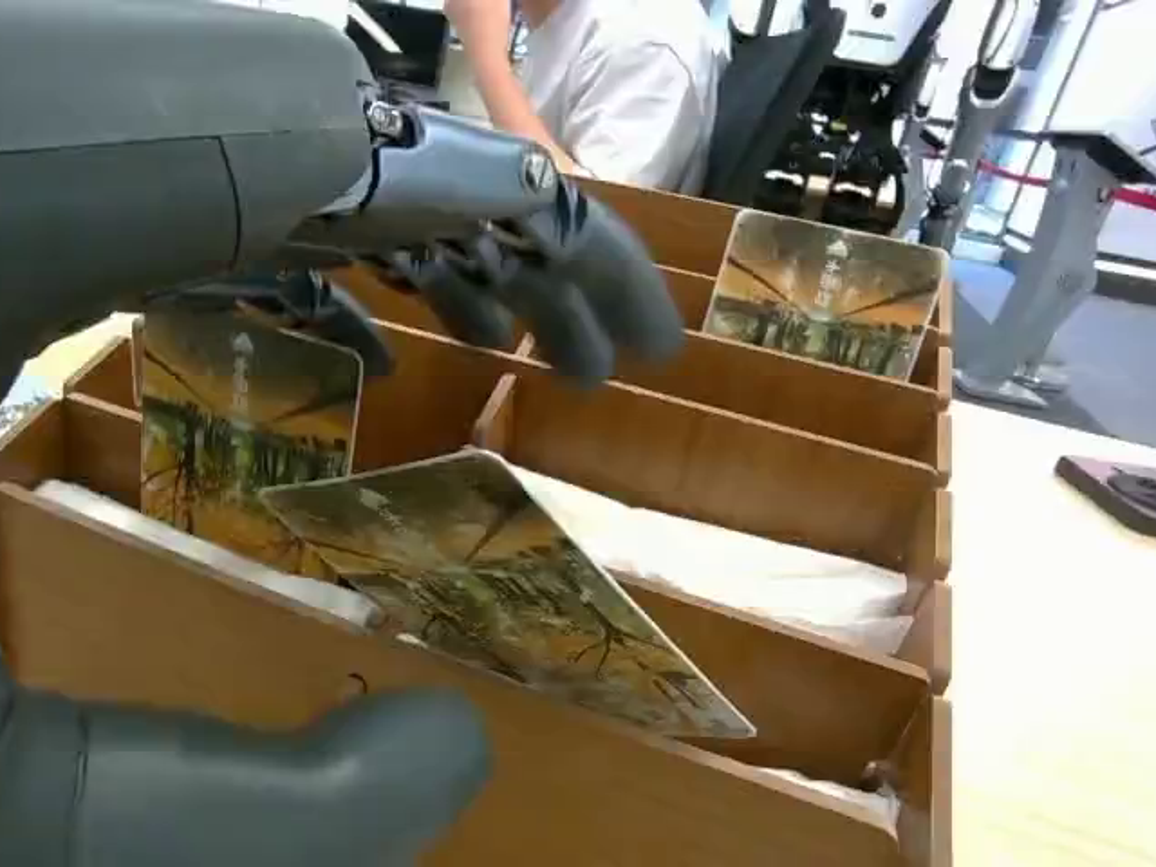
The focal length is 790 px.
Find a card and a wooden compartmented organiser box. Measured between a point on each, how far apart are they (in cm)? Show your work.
Card: pixel (826, 288), depth ≈ 20.0 cm
Wooden compartmented organiser box: pixel (120, 624), depth ≈ 16.5 cm
Offset in the image plane ≈ 18.1 cm
Depth offset = 20.0 - 16.5 = 3.5 cm
Straight-line distance = √(offset in the image plane² + depth offset²) = √(18.1² + 3.5²) = 18.4 cm
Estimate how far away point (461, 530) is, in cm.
11.1
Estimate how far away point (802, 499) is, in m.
0.176
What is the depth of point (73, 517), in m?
0.160
